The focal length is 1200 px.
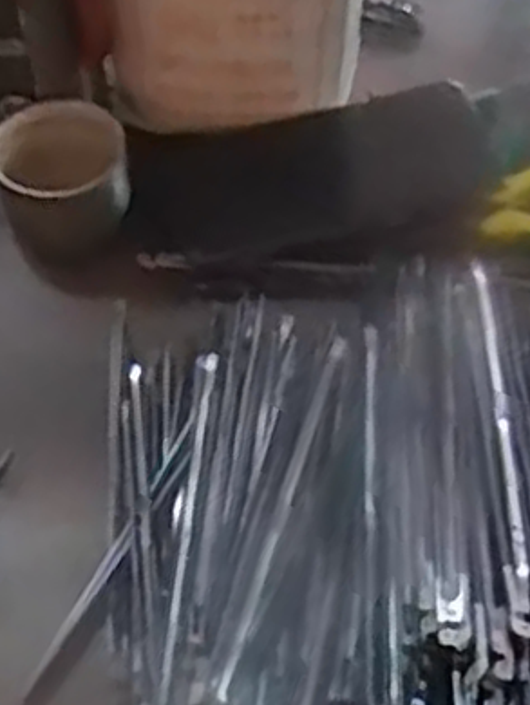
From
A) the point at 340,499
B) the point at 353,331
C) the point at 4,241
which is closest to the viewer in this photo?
the point at 340,499

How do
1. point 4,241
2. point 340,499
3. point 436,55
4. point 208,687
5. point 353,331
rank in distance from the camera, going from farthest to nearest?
point 436,55
point 4,241
point 353,331
point 340,499
point 208,687

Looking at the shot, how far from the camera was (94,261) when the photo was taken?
1.892 feet

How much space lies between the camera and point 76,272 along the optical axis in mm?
573

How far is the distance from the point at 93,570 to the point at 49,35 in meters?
0.25

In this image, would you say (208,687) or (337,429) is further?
(337,429)

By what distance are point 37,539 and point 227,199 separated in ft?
0.82

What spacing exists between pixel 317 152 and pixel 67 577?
288 millimetres

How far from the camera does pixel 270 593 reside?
0.44 m

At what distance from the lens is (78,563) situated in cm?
47.7

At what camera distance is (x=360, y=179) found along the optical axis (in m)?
0.65

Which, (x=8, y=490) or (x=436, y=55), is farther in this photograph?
(x=436, y=55)

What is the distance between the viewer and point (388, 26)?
2.243 feet

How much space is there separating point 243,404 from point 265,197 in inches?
7.58

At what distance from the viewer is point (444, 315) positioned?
1.702 feet

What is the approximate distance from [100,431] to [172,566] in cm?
8.3

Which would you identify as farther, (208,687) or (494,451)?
(494,451)

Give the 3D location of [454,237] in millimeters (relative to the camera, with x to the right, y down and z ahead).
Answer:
(85, -51, 560)

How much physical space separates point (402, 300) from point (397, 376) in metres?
0.04

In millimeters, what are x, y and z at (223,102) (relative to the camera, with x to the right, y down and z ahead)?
(-21, -125, 614)

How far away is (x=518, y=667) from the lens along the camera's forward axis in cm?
40.6

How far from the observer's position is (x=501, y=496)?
0.45 m

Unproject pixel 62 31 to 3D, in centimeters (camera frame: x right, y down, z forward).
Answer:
(-9.4, -14.8, 56.5)
